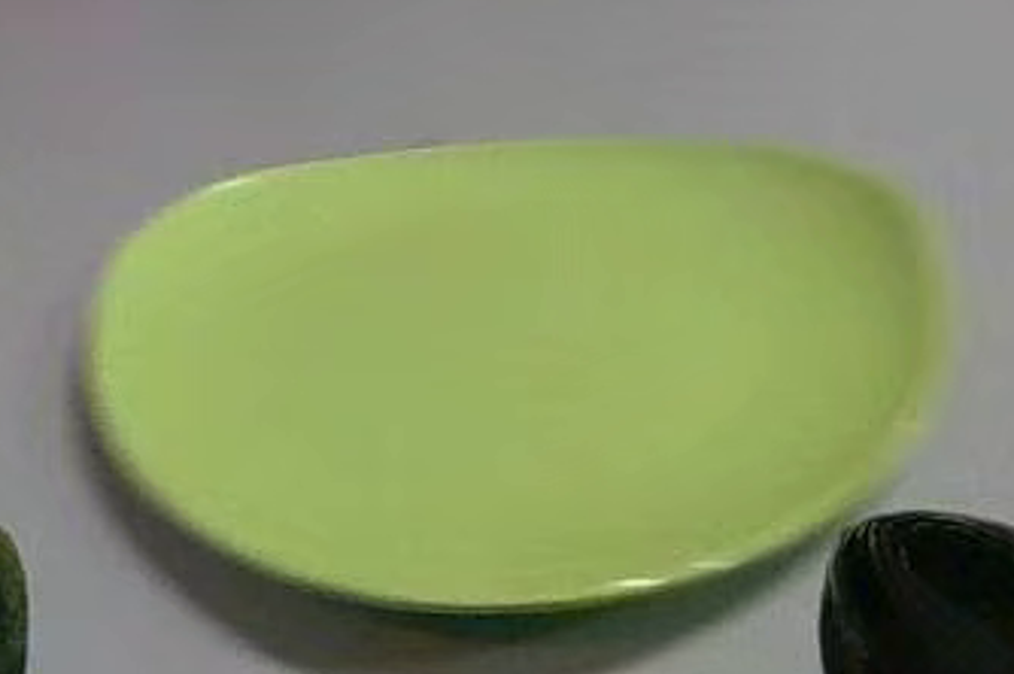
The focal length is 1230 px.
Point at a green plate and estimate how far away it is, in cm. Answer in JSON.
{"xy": [514, 365], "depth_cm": 29.9}
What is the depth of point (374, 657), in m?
0.237
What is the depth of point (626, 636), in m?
0.232
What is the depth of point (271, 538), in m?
0.245
